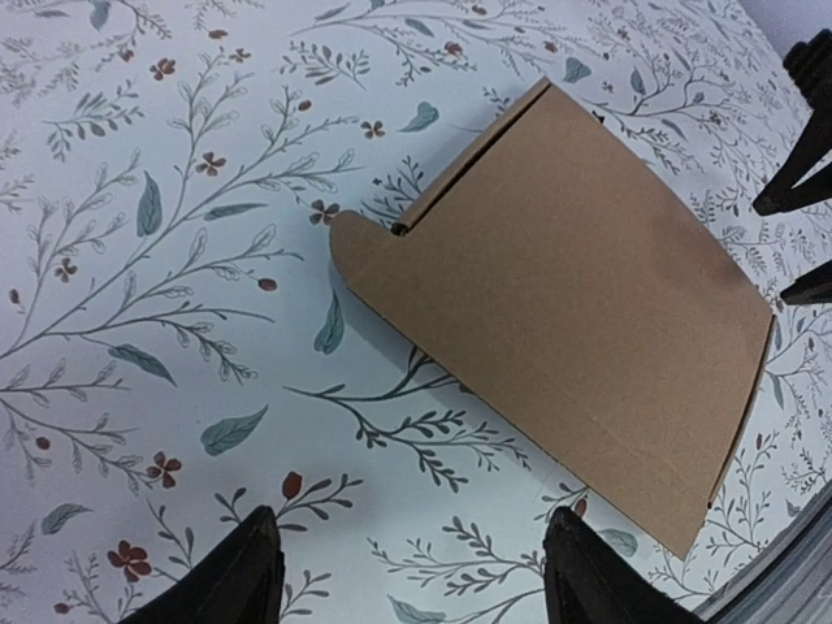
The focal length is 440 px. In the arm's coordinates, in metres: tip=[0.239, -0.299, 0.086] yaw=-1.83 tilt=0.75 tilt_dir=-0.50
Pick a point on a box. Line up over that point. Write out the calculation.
Box: at (547, 269)
Spot straight below the gripper: (368, 489)
Offset right in the picture ≈ 0.068 m
Offset up in the picture ≈ 0.090 m
Picture right, in the arm's axes = (cos(yaw), sin(yaw)) = (cos(-1.83), sin(-1.83)) = (-0.256, -0.967)
Picture up, in the arm's axes = (-sin(yaw), cos(yaw)) = (0.967, -0.256)
Move = offset right * picture right + offset up * picture up = 0.068 * (-0.256, -0.967) + 0.090 * (0.967, -0.256) = (0.070, -0.089) m
Target = tip + move = (0.239, -0.299) + (0.070, -0.089) = (0.309, -0.388) m
Distance to move = sqrt(0.070^2 + (-0.089)^2) = 0.113 m
Lined up to begin with (within 0.02 m)? 0.113 >= 0.02, so no
